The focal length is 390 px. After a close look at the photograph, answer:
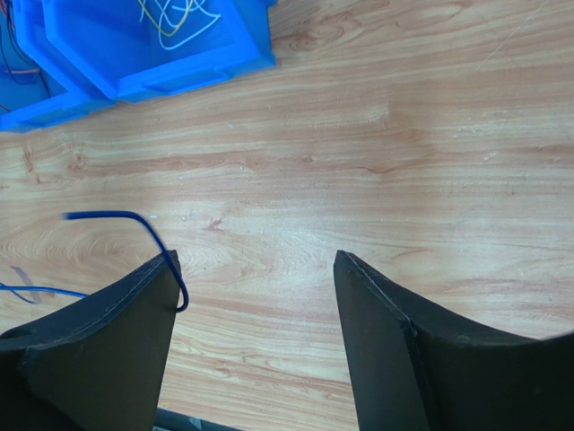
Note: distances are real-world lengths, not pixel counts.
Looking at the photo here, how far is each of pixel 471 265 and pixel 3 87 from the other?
49.0 centimetres

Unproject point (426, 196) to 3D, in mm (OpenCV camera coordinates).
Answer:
(105, -15, 301)

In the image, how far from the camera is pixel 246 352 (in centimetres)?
37.0

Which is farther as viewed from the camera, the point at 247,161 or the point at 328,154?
the point at 247,161

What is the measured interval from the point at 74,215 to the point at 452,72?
41.4 cm

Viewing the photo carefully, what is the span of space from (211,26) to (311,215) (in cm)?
19.6

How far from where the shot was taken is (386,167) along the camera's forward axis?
30.9cm

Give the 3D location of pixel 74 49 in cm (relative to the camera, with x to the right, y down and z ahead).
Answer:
(-16.7, -13.1, 29.0)

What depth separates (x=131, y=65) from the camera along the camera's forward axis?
346mm

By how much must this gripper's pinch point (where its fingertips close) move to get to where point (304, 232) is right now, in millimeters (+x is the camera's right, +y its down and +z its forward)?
(27, -2, 189)

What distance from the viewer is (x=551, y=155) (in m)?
0.271

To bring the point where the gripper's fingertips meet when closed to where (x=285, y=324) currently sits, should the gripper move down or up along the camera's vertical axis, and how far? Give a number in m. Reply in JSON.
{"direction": "down", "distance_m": 0.082}

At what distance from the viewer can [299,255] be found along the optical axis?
34.2 cm

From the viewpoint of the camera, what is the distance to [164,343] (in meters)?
0.120

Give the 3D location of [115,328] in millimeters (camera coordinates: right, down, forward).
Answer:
(-37, 24, 80)

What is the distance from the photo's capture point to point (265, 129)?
34.2 centimetres

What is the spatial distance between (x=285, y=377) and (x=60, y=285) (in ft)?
0.997

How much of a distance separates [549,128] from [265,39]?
0.697 ft

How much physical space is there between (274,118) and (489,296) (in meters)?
0.219

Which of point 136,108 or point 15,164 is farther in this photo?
point 15,164

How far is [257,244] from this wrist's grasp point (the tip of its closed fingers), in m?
0.207

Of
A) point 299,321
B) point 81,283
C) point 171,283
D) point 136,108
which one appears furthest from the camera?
point 81,283

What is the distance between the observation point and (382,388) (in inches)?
3.56

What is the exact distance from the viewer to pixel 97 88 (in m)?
0.347

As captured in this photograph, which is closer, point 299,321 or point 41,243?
point 299,321

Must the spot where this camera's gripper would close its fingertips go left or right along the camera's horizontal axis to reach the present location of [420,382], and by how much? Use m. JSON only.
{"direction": "right", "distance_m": 0.035}

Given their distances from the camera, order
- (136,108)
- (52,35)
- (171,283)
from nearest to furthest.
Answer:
(171,283)
(52,35)
(136,108)
